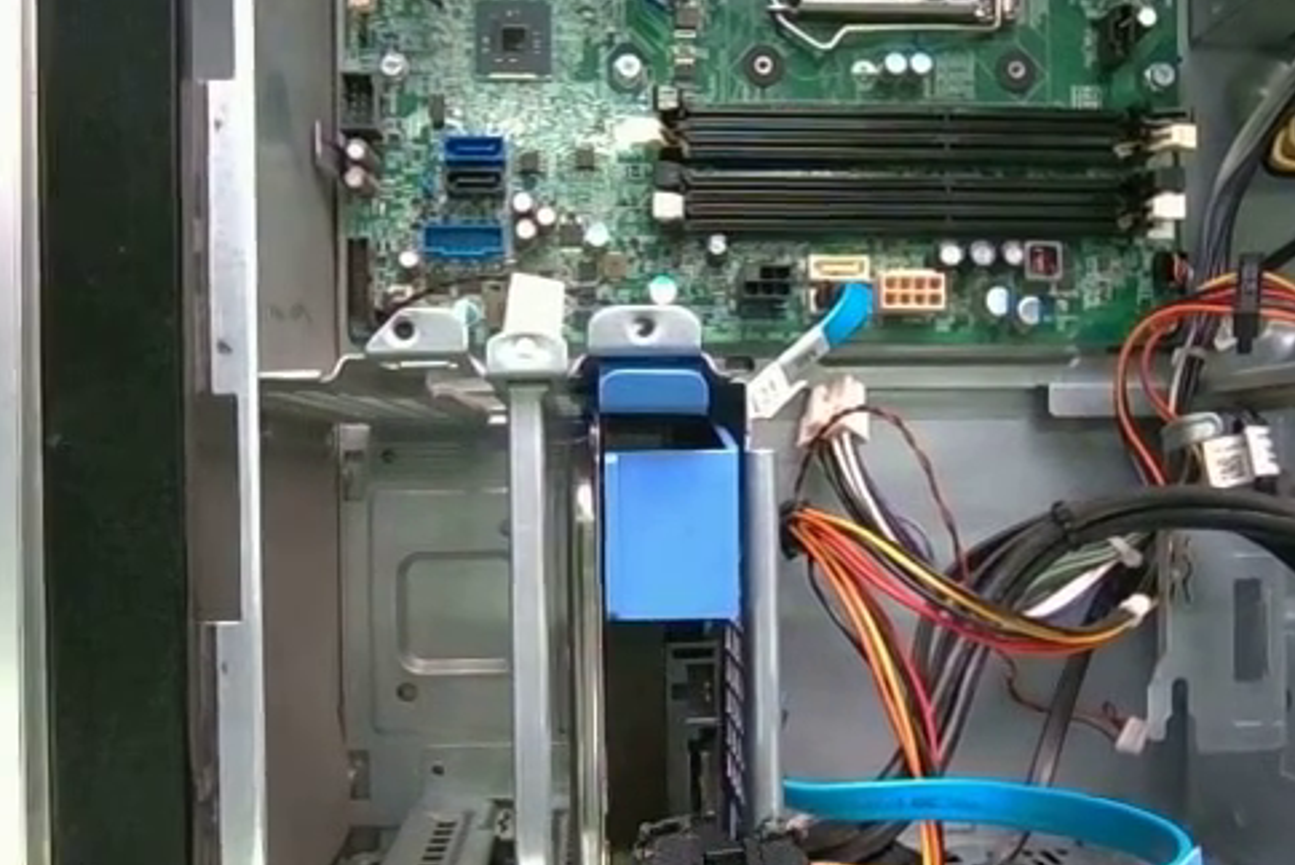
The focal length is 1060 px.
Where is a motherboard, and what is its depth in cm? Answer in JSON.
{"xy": [721, 65], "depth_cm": 30.8}
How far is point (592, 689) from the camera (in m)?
0.169
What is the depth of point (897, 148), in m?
0.306
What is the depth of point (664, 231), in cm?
30.6
